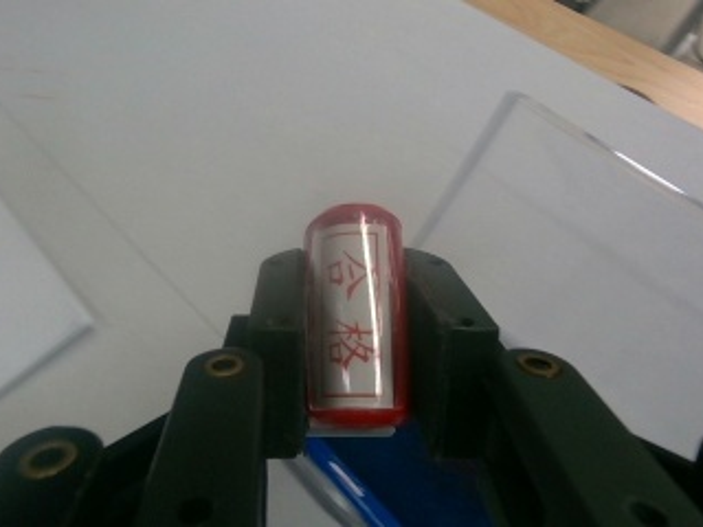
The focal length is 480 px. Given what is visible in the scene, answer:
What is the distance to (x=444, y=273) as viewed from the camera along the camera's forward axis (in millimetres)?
97

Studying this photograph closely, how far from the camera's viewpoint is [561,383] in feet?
0.23

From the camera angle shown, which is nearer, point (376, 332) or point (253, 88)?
point (376, 332)

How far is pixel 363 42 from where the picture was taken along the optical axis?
0.32 metres

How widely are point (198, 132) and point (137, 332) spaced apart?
121 mm

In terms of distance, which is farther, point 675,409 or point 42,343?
point 675,409

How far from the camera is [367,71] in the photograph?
11.96 inches

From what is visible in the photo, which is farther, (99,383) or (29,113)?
(29,113)

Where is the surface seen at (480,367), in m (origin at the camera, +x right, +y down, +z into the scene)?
(0.020, 0.017, 0.078)

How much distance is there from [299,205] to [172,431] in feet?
0.62

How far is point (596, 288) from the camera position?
0.24m

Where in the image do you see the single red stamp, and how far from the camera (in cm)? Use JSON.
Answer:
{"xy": [354, 319], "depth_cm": 9.1}

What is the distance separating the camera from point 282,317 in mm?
79

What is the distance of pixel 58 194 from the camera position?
0.736 ft

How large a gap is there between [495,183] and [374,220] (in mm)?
185

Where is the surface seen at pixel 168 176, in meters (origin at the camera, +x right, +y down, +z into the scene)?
(-0.095, -0.045, 0.239)

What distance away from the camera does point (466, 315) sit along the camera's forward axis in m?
0.08
